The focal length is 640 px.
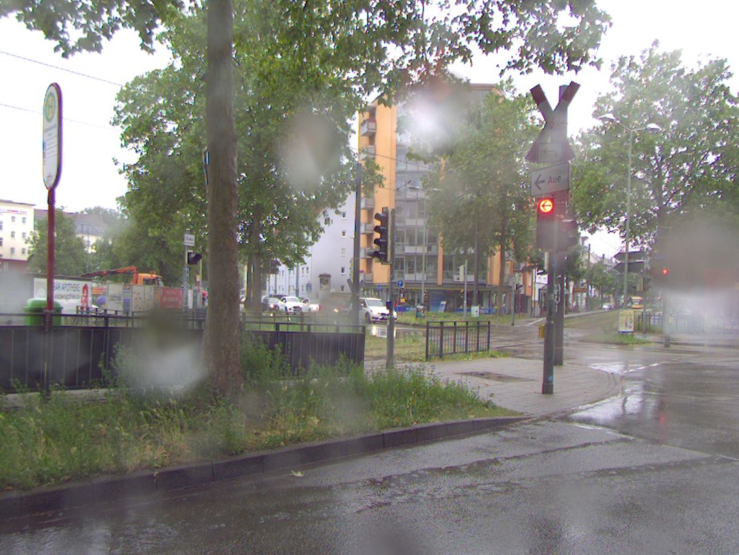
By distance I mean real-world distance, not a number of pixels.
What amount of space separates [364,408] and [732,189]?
39.0 metres

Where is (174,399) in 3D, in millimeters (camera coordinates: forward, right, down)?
(6425, -2023, 1210)

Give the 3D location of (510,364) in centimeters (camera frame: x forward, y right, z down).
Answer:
(1488, 315, 189)

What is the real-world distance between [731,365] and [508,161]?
7.85 m

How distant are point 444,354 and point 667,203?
29298 mm

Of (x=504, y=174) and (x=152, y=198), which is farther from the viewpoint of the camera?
(x=152, y=198)

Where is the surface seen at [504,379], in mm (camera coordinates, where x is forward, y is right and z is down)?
(12100, 2456, 1814)

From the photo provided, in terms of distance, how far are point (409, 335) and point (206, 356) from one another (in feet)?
52.5

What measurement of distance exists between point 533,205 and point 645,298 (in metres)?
29.7

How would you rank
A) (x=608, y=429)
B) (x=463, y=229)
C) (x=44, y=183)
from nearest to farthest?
(x=44, y=183) < (x=608, y=429) < (x=463, y=229)

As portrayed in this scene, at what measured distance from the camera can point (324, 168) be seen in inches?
1281

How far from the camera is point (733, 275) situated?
56231mm

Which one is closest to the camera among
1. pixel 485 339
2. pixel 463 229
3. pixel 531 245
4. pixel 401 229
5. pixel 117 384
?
pixel 117 384

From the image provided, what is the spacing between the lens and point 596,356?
1773 cm

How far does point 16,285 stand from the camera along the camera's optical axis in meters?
18.1

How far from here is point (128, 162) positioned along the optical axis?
26089 mm

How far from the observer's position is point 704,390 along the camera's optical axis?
444 inches

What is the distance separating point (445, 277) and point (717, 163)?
32859 mm

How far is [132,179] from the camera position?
26365 mm

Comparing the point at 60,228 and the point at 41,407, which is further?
the point at 60,228

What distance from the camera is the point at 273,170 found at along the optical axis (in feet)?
106

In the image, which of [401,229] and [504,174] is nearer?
[504,174]

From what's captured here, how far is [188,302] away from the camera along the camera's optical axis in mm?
6769
